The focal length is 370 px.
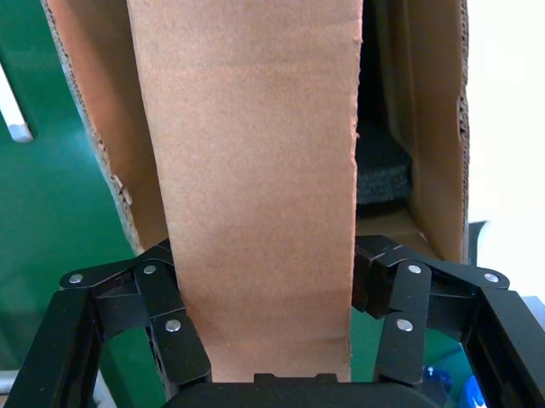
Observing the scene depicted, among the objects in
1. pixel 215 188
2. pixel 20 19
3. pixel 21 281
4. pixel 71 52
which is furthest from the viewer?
pixel 21 281

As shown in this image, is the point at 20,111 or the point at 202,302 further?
the point at 20,111

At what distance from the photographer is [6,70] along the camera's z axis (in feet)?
3.662

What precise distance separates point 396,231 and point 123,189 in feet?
0.971

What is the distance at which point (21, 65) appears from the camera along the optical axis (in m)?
1.109

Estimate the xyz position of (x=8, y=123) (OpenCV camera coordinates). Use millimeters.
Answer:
(-897, -275, 1192)

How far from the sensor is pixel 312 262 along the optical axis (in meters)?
0.116

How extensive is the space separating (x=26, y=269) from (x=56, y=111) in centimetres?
74.0

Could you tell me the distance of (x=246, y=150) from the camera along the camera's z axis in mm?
103

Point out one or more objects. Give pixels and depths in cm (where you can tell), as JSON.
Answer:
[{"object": "small box", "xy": [258, 187], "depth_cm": 10.7}, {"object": "large box", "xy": [437, 136]}]

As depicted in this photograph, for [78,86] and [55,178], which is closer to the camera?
[78,86]

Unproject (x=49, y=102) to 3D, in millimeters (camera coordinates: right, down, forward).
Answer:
(-727, -333, 1156)

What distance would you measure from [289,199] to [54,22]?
23.8 cm

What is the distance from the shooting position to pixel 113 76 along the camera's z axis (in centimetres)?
31.1

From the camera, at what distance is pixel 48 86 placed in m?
1.135

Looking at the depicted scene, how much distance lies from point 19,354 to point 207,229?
2189mm

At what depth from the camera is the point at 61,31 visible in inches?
9.75

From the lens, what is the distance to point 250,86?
0.318 ft
